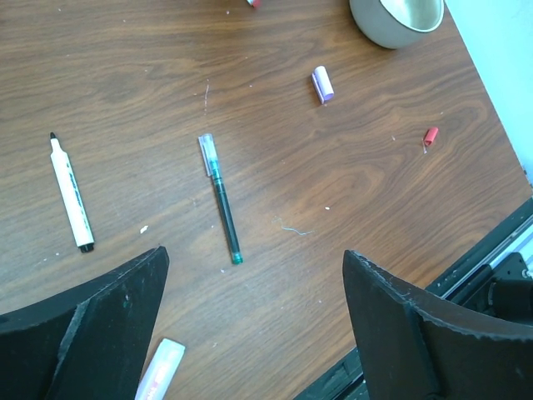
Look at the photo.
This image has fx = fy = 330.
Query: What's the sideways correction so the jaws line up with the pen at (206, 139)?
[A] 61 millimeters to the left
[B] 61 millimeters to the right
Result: [A]
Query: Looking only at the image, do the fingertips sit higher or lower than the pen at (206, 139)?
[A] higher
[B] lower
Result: [B]
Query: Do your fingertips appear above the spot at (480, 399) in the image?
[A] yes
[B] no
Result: [A]
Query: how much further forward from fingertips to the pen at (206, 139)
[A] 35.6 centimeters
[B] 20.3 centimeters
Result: [B]
